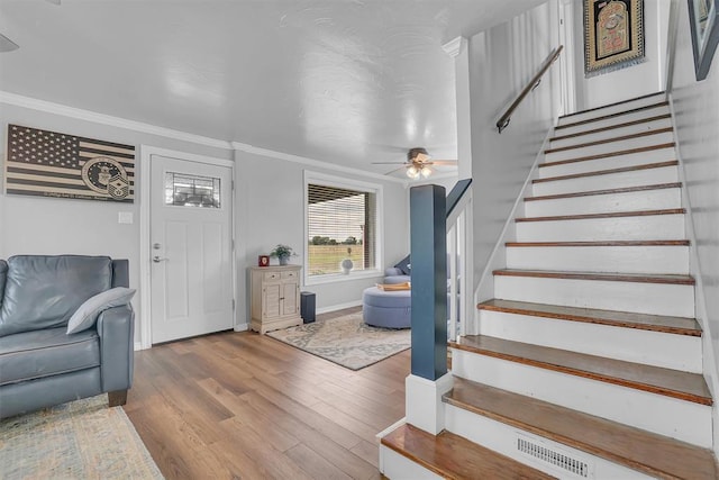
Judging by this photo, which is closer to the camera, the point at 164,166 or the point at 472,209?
the point at 472,209

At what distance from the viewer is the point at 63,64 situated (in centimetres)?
224

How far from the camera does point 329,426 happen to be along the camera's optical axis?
189 centimetres

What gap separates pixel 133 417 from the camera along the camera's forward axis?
2.00 metres

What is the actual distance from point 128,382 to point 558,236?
299cm

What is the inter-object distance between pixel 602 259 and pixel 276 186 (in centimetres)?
380

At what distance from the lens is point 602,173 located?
217 cm

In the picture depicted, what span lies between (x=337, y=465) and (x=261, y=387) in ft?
3.52

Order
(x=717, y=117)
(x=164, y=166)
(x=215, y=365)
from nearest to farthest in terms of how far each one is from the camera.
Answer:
(x=717, y=117)
(x=215, y=365)
(x=164, y=166)

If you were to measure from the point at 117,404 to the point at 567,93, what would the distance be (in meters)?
5.60

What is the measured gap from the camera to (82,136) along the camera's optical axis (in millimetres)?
3029

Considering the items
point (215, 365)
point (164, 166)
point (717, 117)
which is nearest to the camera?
point (717, 117)

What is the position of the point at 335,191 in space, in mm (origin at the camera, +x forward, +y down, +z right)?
(5441, -827, -413)

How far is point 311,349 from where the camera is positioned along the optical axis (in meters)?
3.26

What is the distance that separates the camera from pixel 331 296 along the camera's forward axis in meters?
5.17

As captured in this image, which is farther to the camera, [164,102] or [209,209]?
[209,209]

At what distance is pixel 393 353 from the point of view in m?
3.10

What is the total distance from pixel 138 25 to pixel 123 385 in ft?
7.37

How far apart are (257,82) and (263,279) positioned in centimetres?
224

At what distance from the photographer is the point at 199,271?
3758 millimetres

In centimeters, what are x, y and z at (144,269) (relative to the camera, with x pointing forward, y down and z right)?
(336, 31, -227)

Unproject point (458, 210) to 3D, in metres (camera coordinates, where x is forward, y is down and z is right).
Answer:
(1.68, -0.15, 0.53)

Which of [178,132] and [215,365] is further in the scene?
[178,132]
